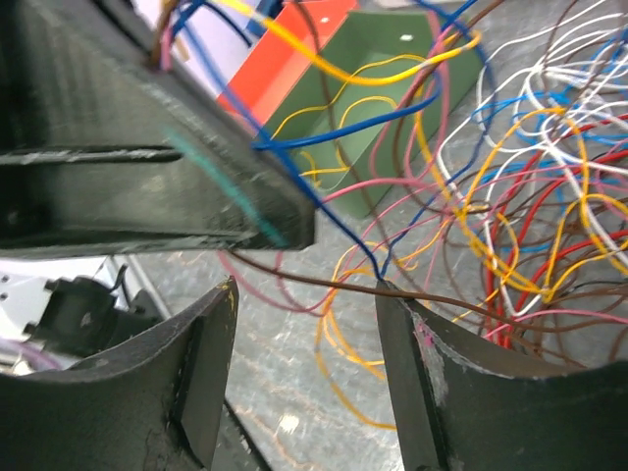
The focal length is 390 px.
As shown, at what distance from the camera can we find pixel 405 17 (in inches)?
15.20

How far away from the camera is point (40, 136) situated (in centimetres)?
9.4

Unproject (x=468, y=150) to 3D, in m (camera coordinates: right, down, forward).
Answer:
(0.141, -0.077, 0.344)

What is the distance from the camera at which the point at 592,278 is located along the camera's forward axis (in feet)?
0.787

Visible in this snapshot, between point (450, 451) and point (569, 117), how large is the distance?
29.9 cm

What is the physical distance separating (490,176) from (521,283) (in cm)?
9.8

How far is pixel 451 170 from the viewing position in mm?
346

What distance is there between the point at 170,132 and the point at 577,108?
1.059ft

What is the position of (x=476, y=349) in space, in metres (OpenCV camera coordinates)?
(0.035, 0.024, 0.081)

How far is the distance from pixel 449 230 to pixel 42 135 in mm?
290

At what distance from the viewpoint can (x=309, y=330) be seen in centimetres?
36.5

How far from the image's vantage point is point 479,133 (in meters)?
0.344

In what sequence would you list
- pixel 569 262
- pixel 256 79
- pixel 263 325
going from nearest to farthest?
pixel 569 262 → pixel 263 325 → pixel 256 79

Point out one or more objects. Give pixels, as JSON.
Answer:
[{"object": "cables", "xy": [496, 250]}]

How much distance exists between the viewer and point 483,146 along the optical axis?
13.21 inches

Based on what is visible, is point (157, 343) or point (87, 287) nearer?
point (157, 343)

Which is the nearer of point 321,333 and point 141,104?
point 141,104

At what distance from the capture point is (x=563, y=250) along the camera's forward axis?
25.5 centimetres
